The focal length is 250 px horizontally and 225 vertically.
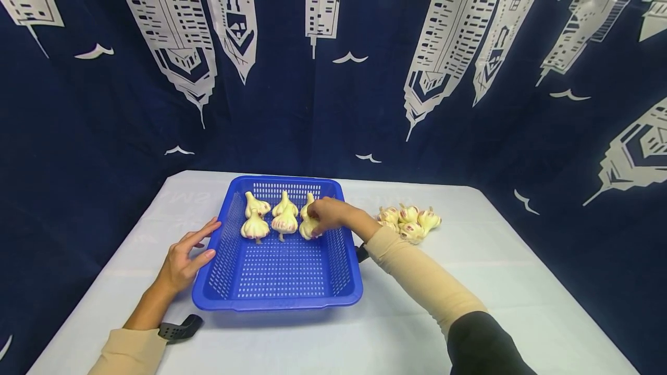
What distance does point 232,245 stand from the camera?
51.2 centimetres

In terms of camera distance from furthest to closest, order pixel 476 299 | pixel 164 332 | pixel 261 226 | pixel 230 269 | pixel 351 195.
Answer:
pixel 351 195 → pixel 261 226 → pixel 230 269 → pixel 164 332 → pixel 476 299

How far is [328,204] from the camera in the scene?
50.2 cm

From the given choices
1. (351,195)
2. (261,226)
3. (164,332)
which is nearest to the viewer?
(164,332)

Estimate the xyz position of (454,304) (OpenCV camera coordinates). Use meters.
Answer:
(0.169, 0.171, 0.328)

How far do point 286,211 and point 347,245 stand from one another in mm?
185

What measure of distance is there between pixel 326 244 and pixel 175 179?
0.507 meters

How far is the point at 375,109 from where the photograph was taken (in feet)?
2.180

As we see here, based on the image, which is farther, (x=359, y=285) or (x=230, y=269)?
(x=230, y=269)

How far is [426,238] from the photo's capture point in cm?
65.1

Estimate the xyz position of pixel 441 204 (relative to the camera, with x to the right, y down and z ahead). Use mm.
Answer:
(359, 58, 777)

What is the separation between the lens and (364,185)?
32.08 inches

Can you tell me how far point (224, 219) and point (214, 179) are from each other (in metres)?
0.321

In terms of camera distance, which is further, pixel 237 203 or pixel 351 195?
pixel 351 195

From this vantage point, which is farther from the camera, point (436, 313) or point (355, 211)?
point (355, 211)

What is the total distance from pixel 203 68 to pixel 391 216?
1.930ft

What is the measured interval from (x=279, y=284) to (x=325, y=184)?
0.902ft

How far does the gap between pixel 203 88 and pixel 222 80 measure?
2.60 inches

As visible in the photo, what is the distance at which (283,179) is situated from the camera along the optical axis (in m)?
0.623

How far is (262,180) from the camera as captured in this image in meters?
0.621

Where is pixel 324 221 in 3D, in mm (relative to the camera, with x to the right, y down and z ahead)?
(-5, 75, 502)

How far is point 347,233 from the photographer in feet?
1.656

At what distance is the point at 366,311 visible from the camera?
0.479m
